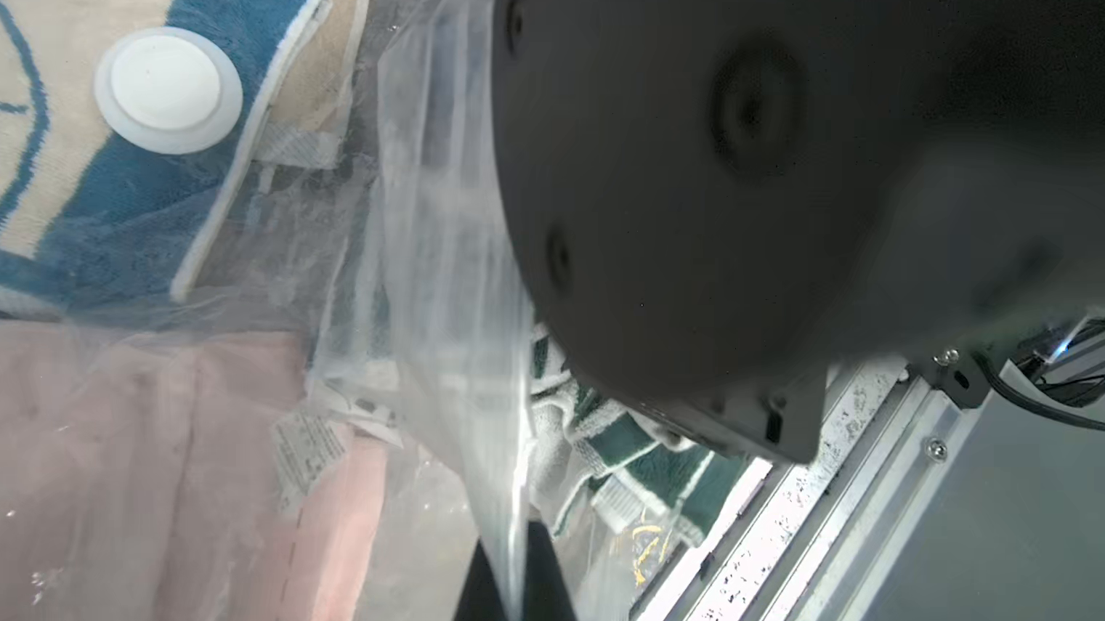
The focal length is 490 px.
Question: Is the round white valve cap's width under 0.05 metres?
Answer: no

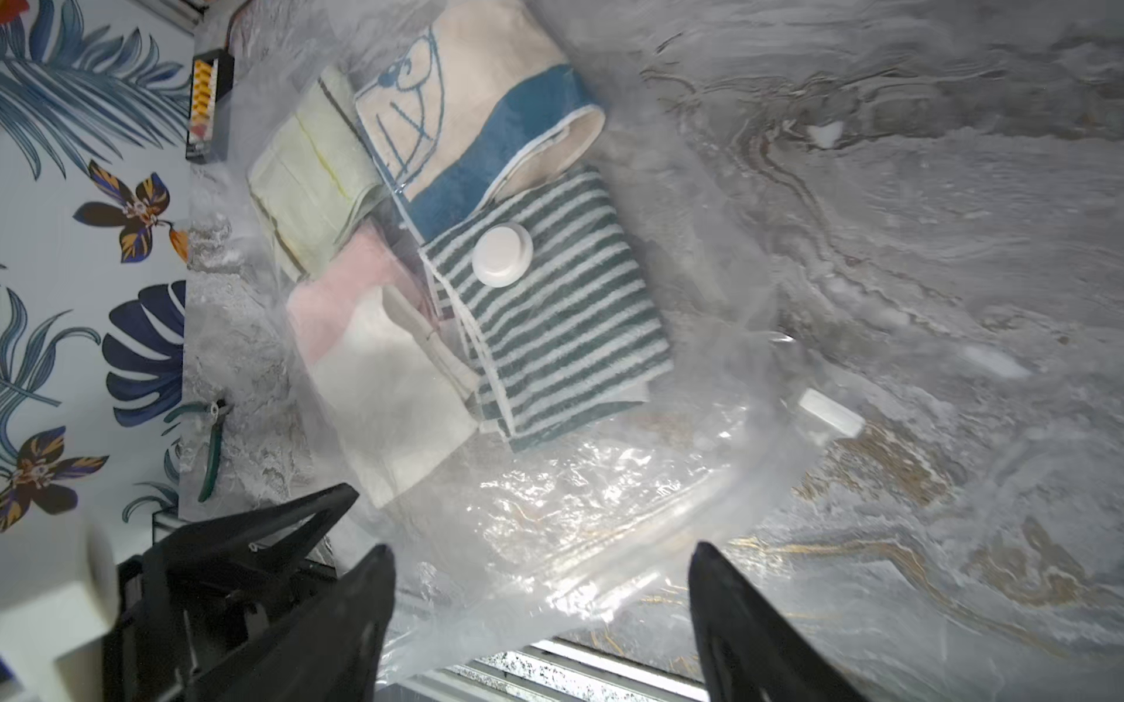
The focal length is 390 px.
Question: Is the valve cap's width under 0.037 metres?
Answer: no

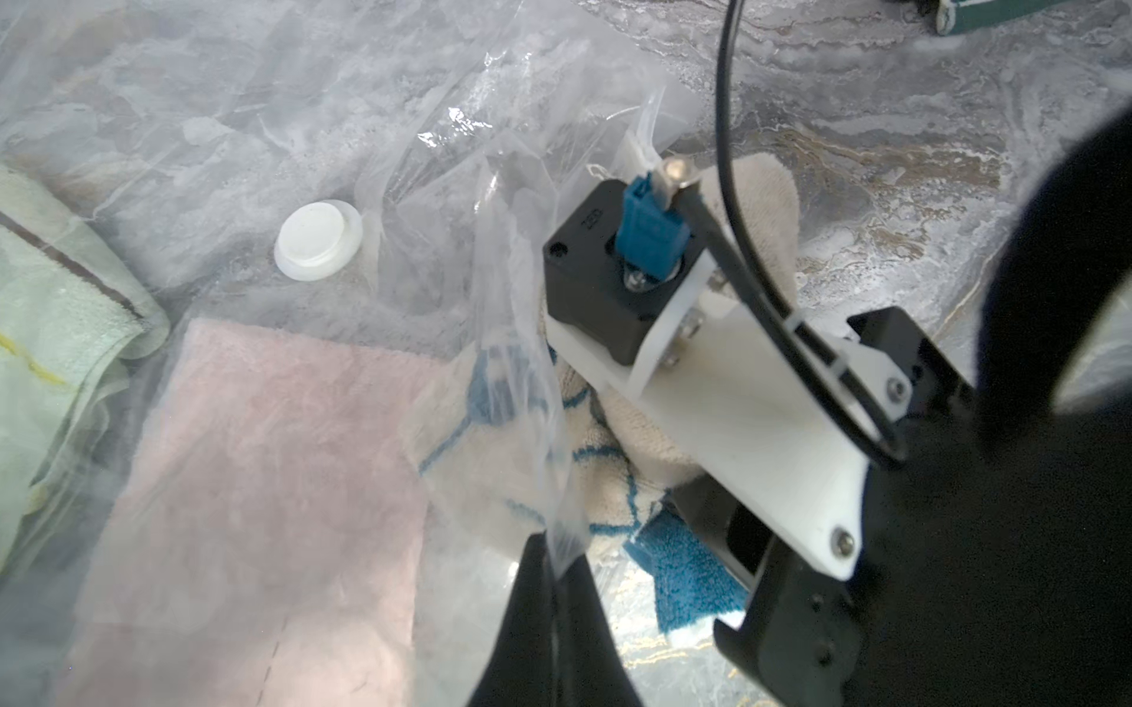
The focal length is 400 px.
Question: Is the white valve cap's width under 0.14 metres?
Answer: yes

